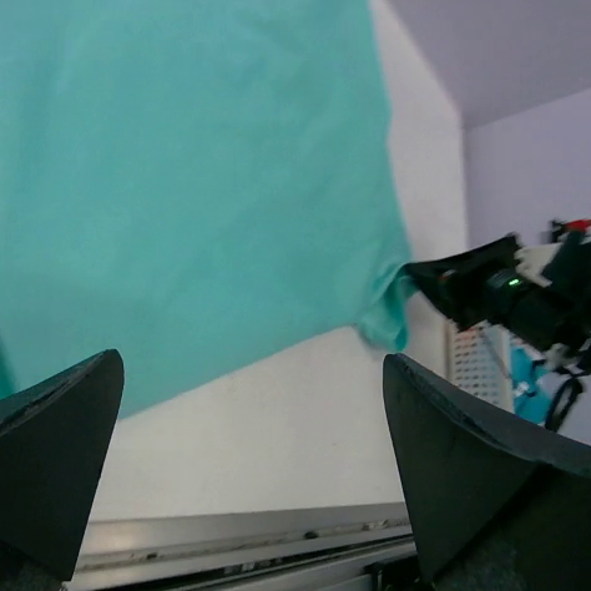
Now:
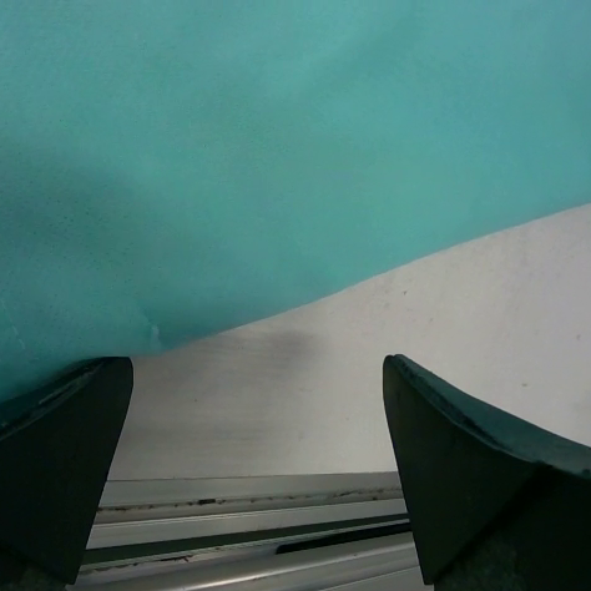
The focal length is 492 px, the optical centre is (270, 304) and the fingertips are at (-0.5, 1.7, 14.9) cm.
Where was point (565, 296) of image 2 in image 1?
[338, 385]
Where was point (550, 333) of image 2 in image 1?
[337, 409]
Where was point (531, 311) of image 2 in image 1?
[321, 395]
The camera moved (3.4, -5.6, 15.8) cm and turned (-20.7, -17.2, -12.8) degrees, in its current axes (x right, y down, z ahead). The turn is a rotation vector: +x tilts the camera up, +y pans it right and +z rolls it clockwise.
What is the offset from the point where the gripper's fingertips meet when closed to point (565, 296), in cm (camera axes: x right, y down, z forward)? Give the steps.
In image 1: (338, 385)
Lens distortion: small
With the camera's turn undone = (338, 385) rotated by (20.7, 17.2, 12.8) degrees = (499, 237)
Shift in x = 499 - 565 = -66 px
Pixels from centre = 499 - 270 = 229 px
Depth = (focal length * move right - pixels from centre * move ahead) / shift = (492 * 3.4 - 229 * 15.8) / (-66) = (1672.8 - 3618.2) / (-66) = -1945.4 / (-66) = 29.5 cm
Right of the camera ≈ 17.9 cm
Down from the camera ≈ -0.5 cm
Offset = (right, down, depth) - fingertips = (17.9, -0.5, 29.5) - (-0.5, 1.7, 14.9) = (18.4, -2.2, 14.6) cm
Between the fingers? no
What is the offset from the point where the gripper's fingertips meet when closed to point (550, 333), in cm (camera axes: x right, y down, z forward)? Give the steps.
In image 1: (337, 409)
Lens distortion: small
With the camera's turn undone = (337, 409) rotated by (20.7, 17.2, 12.8) degrees = (489, 261)
Shift in y = 261 - 333 = -72 px
Pixels from centre = 261 - 304 = -43 px
Depth = (focal length * move down - pixels from centre * move ahead) / shift = (492 * (-5.6) - (-43) * 15.8) / (-72) = (-2755.2 - (-679.4)) / (-72) = -2075.8 / (-72) = 28.8 cm
Right of the camera ≈ 16.5 cm
Down from the camera ≈ 1.7 cm
Offset = (right, down, depth) - fingertips = (16.5, 1.7, 28.8) - (-0.5, 1.7, 14.9) = (17.0, 0.0, 13.9) cm
Between the fingers? no
